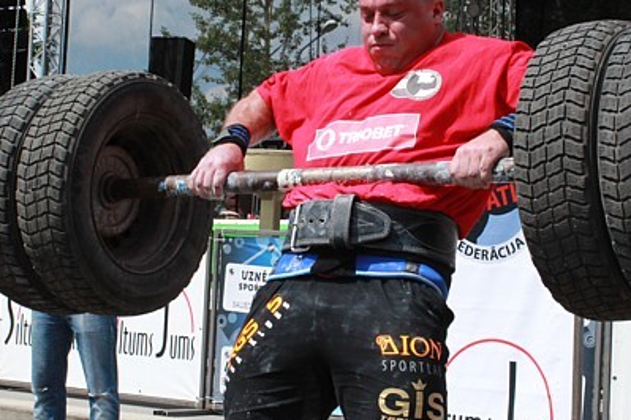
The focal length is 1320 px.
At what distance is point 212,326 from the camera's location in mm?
8701

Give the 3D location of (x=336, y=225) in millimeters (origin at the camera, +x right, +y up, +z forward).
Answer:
(57, -41, 3638)

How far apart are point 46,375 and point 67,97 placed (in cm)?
306

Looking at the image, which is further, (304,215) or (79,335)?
(79,335)

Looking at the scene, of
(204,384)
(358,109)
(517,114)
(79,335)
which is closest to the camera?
(517,114)

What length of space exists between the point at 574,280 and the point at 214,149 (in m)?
1.30

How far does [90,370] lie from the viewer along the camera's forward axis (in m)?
6.82

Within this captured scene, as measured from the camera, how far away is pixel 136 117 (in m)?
4.32

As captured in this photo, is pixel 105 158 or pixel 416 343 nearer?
pixel 416 343

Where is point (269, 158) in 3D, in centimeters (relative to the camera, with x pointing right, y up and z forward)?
(-48, 54, 1387)

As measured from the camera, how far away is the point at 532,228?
3240mm

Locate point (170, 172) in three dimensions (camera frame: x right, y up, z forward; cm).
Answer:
(-50, 13, 447)

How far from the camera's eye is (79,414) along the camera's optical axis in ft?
28.0

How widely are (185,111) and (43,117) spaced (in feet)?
1.75

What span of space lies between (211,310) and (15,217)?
468 centimetres

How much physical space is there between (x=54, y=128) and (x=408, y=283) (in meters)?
1.24

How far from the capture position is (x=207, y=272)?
872 centimetres

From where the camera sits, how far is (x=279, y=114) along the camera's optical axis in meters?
4.14

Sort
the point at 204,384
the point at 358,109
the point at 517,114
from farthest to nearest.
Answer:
the point at 204,384 → the point at 358,109 → the point at 517,114

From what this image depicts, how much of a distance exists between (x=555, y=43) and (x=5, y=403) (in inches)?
258

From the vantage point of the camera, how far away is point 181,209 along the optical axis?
4.48 metres

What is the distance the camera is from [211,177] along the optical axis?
158 inches

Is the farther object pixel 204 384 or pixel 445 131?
pixel 204 384
